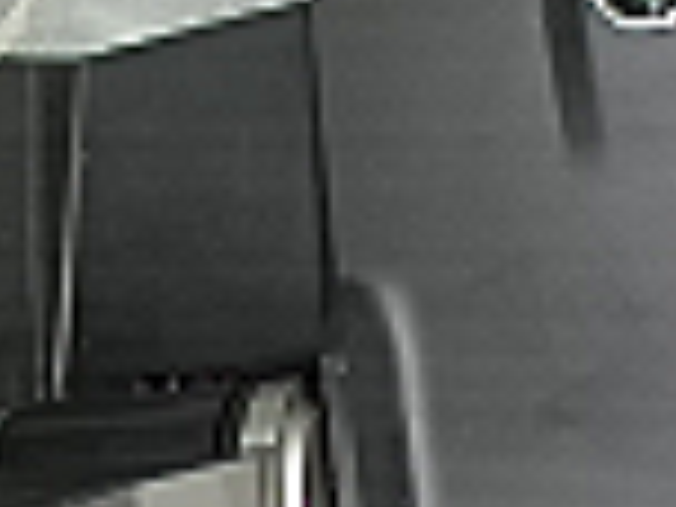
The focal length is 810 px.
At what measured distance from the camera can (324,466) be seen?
35.3 cm

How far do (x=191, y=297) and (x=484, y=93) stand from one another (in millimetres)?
207

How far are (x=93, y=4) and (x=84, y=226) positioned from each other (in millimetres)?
433

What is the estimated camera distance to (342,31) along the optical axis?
0.453m

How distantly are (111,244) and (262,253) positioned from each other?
0.105m

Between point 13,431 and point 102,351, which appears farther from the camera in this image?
point 102,351

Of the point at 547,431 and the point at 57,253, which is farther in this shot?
the point at 57,253

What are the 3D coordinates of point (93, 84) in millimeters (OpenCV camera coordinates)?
(-168, -116, 544)

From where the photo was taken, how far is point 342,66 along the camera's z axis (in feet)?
1.469

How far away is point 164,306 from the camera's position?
49.0 cm

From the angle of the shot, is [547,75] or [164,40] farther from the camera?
[164,40]

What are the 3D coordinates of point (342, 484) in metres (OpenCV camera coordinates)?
(0.002, 0.103, 0.355)

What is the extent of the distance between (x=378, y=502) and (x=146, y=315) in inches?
7.80

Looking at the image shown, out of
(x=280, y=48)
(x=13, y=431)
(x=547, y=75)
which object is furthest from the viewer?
(x=280, y=48)

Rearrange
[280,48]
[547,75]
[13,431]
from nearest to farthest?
1. [13,431]
2. [547,75]
3. [280,48]

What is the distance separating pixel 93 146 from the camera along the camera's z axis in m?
0.532

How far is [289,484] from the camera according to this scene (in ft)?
1.072

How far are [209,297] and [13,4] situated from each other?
59.0 centimetres

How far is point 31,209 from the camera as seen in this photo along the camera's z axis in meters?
0.511

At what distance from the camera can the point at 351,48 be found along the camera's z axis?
0.449 m

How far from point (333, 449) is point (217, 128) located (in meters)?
0.236

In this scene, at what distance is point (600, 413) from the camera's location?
0.383 meters

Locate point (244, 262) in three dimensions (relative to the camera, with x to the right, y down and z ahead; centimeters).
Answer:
(-5.7, 0.5, 48.2)
